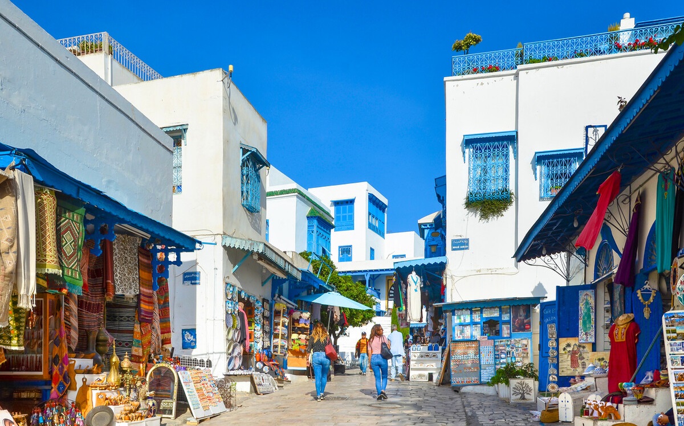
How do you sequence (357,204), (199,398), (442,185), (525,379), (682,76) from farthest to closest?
(357,204) > (442,185) > (525,379) > (199,398) > (682,76)

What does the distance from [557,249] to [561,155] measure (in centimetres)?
494

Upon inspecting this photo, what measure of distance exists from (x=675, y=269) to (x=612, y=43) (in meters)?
13.4

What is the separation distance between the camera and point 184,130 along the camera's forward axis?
16641 mm

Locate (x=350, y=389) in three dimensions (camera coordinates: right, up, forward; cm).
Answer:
(20, -419, 1627)

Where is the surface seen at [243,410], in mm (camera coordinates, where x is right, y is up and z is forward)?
(-1759, -3534, 12297)

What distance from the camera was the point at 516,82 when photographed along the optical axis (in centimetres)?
2039

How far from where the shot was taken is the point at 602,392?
10078 mm

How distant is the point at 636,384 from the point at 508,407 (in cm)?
475

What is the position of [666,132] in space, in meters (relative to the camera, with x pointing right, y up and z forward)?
(3.89, 0.96, 8.23)

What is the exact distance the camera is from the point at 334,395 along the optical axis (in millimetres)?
14586

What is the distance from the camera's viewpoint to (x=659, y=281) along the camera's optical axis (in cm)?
916

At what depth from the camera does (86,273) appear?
9.67 m

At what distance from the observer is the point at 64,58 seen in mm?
10609

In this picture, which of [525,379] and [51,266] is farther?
[525,379]

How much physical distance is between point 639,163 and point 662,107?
2.19 m

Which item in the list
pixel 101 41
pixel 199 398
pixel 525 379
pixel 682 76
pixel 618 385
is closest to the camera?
pixel 682 76

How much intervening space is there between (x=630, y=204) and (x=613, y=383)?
2.75m

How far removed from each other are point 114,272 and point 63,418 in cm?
297

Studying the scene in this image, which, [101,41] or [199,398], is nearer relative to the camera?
[199,398]

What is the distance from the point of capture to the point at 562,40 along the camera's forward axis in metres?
20.0

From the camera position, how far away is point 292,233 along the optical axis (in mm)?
34094

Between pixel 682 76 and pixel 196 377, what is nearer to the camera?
pixel 682 76
